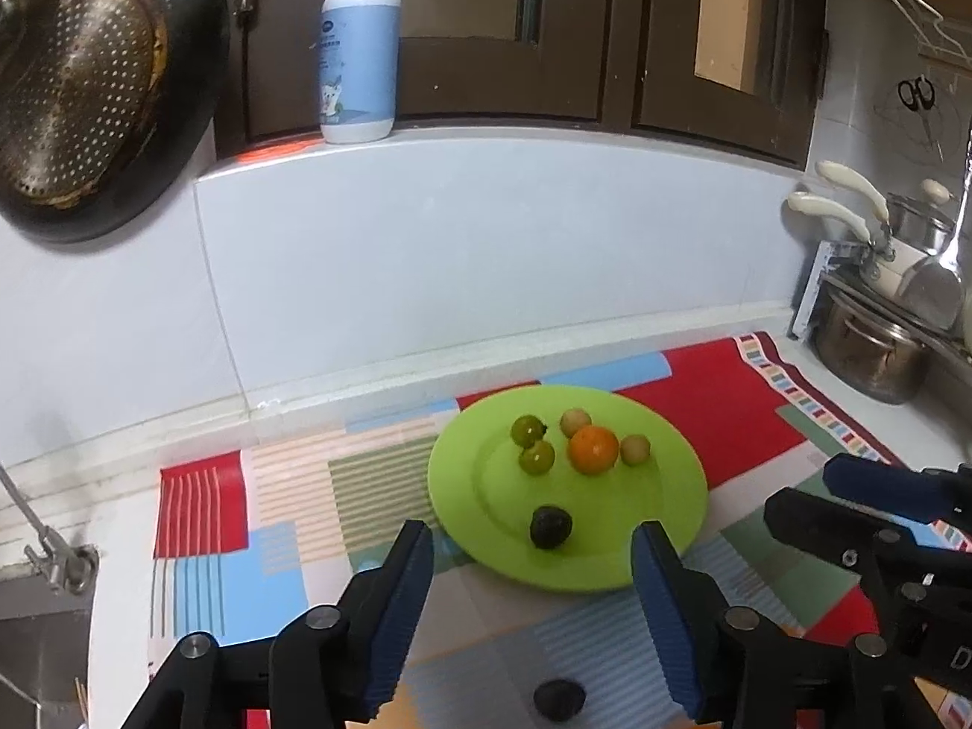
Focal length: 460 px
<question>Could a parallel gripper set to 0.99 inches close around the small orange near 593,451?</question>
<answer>No</answer>
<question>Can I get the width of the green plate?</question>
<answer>Around 8.5 inches</answer>
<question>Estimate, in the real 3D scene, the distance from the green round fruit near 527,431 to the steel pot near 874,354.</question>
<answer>Around 18.8 inches</answer>
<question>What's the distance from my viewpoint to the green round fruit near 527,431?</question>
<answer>Around 14.9 inches</answer>
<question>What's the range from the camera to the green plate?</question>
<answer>Around 13.5 inches</answer>
